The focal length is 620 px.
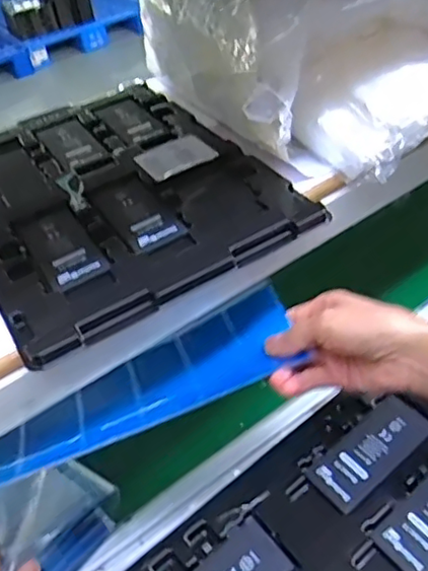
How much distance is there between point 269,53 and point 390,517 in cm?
33.2

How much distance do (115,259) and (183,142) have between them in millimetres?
154

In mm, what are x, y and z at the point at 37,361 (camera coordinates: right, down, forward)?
(-108, 45, 395)

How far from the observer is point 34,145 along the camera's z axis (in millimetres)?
596

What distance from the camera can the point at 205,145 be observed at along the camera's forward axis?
53.8 centimetres

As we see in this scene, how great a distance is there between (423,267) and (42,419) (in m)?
0.651

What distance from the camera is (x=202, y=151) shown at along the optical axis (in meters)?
0.534

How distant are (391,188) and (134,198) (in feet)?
0.888

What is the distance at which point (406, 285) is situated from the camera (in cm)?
97.8

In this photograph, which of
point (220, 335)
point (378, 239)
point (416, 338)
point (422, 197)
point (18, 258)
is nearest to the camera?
point (416, 338)

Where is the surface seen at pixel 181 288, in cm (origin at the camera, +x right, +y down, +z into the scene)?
(-2.2, 0.1, 42.4)

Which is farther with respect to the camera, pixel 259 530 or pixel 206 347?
pixel 206 347

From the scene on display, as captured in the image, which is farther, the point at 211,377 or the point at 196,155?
the point at 196,155

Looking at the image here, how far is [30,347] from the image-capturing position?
392 mm

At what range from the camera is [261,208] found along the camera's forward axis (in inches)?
18.38

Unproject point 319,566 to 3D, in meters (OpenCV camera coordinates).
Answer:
(0.069, 0.179, 0.421)

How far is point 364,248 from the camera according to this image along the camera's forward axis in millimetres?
998

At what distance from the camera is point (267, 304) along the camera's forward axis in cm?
50.5

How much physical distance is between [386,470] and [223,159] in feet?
0.899

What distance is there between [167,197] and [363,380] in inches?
8.02

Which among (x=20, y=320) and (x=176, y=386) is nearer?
(x=20, y=320)

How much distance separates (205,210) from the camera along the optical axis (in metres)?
0.471

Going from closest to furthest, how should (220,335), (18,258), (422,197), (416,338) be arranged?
(416,338) < (18,258) < (220,335) < (422,197)
